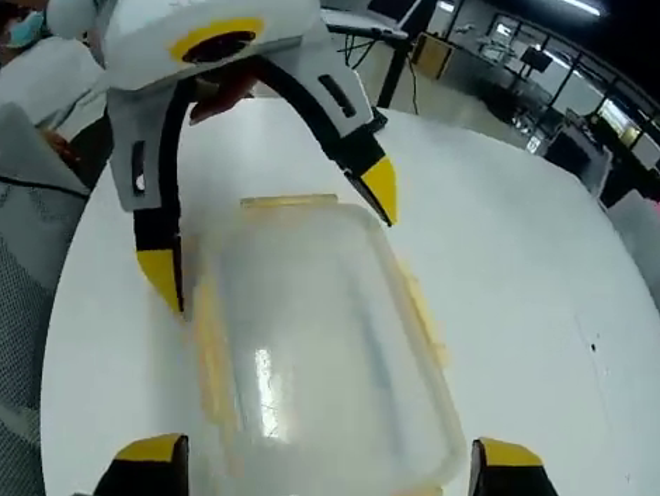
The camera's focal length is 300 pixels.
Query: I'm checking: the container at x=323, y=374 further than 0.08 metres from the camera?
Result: yes
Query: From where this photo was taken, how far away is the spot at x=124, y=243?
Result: 0.223 metres
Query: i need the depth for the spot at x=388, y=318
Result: 0.227 metres
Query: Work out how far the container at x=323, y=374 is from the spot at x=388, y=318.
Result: 0.071 metres
